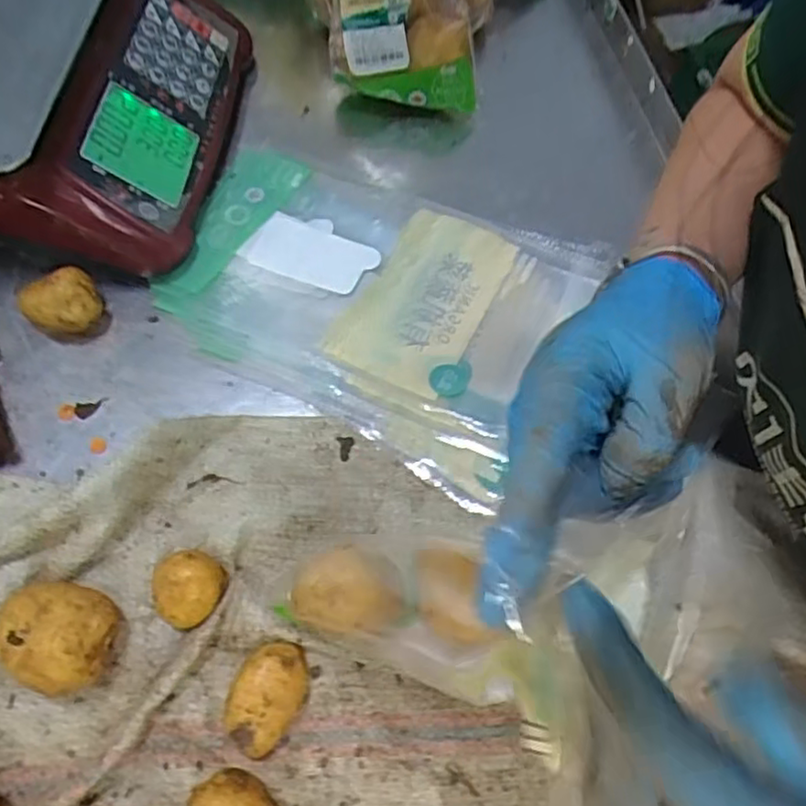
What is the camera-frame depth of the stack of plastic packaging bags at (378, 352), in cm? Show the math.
Edges: (151, 288), (504, 451)
Actual span parallel to the image plane ≈ 33.8 cm
Span in the image = sqrt((504 - 151)^2 + (451 - 288)^2) = 389 px
Focal length ≈ 670 px
Depth = focal length * actual span / span in the image = 670 * 33.8 / 389 = 58.2 cm
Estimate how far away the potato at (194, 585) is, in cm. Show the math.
Edges: (188, 549), (188, 631)
Actual span parallel to the image plane ≈ 5.7 cm
Span in the image = 631 - 549 = 82 px
Depth = focal length * actual span / span in the image = 670 * 5.7 / 82 = 46.6 cm
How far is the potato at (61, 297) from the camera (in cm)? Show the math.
Edges: (17, 303), (105, 303)
Actual span parallel to the image plane ≈ 7.3 cm
Span in the image = 105 - 17 = 88 px
Depth = focal length * actual span / span in the image = 670 * 7.3 / 88 = 55.6 cm
